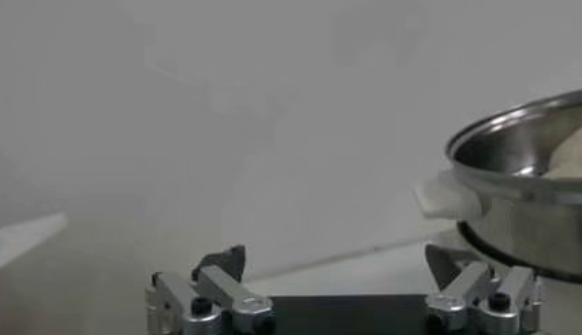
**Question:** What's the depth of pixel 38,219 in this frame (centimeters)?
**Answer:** 71 cm.

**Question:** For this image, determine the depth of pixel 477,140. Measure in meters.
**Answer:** 0.45 m.

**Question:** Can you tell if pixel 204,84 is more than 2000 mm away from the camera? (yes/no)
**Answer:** No.

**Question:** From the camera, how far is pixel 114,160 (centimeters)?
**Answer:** 74 cm.

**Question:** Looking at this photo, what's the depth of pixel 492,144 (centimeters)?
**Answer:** 46 cm.

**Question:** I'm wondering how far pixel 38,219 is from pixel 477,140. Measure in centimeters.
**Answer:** 65 cm.

